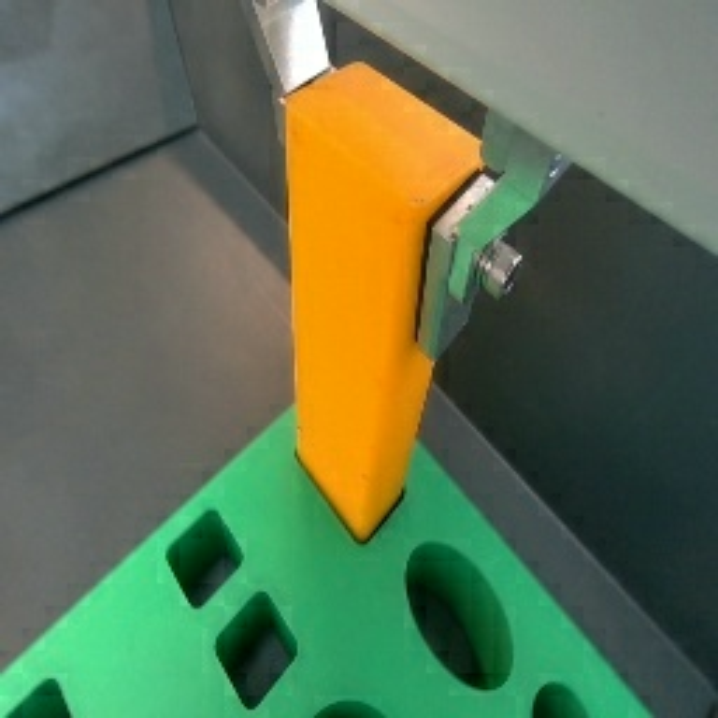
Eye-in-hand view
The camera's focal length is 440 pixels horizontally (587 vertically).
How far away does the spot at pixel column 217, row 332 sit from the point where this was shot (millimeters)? I'd say 326 millimeters.
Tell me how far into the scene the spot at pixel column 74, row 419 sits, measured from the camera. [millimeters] Roughly 279 millimeters from the viewpoint.
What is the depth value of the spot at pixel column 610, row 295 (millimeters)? I'd estimate 238 millimeters.
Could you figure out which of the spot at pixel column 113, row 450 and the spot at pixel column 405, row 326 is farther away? The spot at pixel column 113, row 450, it's more distant.
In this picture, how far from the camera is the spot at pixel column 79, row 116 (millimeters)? It's about 389 millimeters away.
